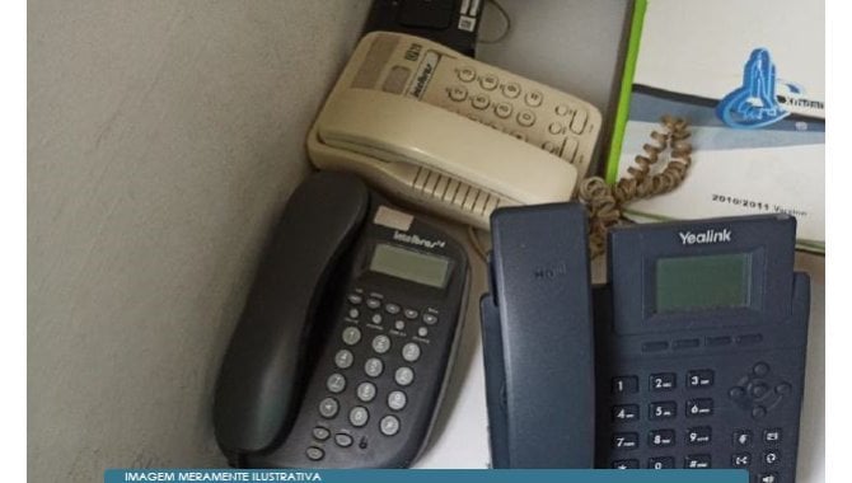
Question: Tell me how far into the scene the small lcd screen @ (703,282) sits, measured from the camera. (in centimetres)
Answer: 99.6 centimetres

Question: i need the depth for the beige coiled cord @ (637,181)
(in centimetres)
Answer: 113.9 centimetres

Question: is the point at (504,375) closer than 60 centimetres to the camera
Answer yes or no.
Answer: No

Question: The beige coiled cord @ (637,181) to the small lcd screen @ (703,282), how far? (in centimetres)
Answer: 16.1 centimetres

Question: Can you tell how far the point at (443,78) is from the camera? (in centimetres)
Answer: 119.2 centimetres

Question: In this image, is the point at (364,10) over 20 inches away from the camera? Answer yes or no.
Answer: Yes

